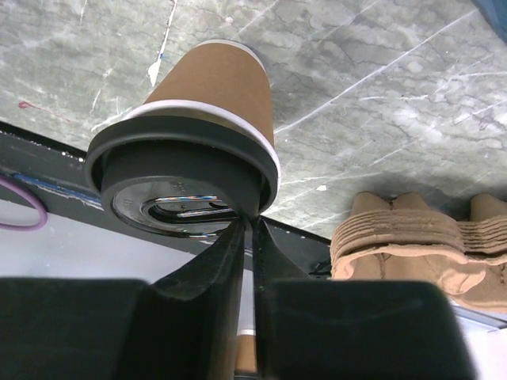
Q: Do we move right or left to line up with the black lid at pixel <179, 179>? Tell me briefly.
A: In this image, the black lid at pixel <179, 179> sits on the gripper's left.
